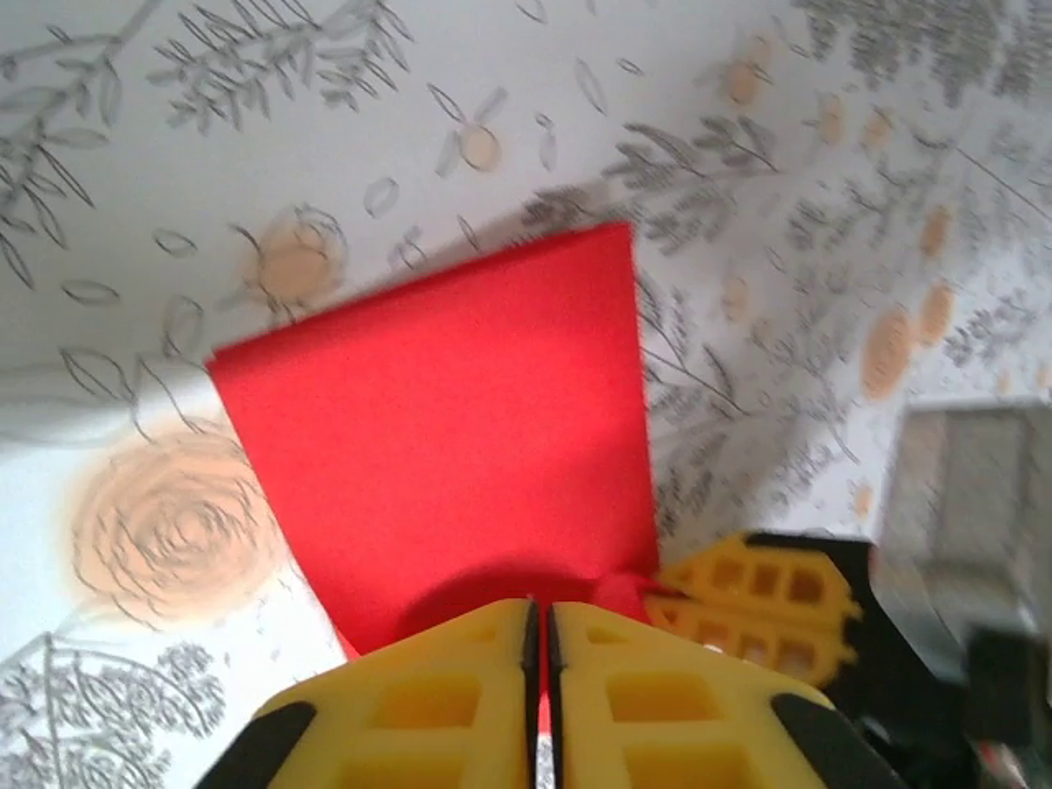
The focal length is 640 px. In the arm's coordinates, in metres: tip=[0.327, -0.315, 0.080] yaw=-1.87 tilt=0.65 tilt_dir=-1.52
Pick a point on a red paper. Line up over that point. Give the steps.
Red paper: pixel (444, 431)
Spot straight below the gripper: (378, 497)
Error right in the picture ≈ 0.016 m
Error up in the picture ≈ 0.012 m
Picture right, in the arm's axes = (cos(yaw), sin(yaw)) = (cos(-1.87), sin(-1.87)) = (-0.295, -0.956)
Picture up, in the arm's axes = (-sin(yaw), cos(yaw)) = (0.956, -0.295)
Move = error right × picture right + error up × picture up = 0.016 × (-0.295, -0.956) + 0.012 × (0.956, -0.295) = (0.007, -0.019) m
New position = tip + move = (0.327, -0.315) + (0.007, -0.019) = (0.334, -0.334) m
Distance to move = √(0.007² + (-0.019)²) = 0.02025 m
Lined up to begin with (within 0.02 m)? 0.02025 ≥ 0.02, so no
